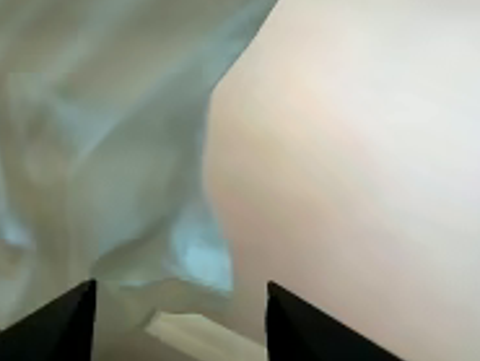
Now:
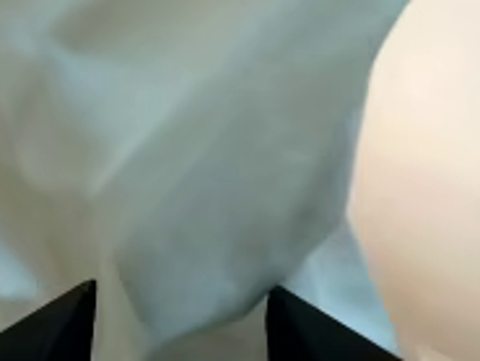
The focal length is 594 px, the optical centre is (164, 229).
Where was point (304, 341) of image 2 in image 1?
on the gripper
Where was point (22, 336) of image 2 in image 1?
on the gripper
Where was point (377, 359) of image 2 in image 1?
on the gripper
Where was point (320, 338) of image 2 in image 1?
on the gripper
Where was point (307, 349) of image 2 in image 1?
on the gripper
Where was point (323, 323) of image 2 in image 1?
on the gripper
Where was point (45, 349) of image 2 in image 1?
on the gripper
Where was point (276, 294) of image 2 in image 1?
on the gripper
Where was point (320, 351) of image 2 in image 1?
on the gripper
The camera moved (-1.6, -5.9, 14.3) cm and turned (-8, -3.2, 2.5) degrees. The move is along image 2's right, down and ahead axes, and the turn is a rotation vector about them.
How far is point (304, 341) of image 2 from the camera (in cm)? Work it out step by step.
In image 1: it moves with the camera, so can't triangulate
Estimated depth ≈ 13.0 cm
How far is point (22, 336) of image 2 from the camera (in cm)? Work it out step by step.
In image 1: it moves with the camera, so can't triangulate
Estimated depth ≈ 12.7 cm
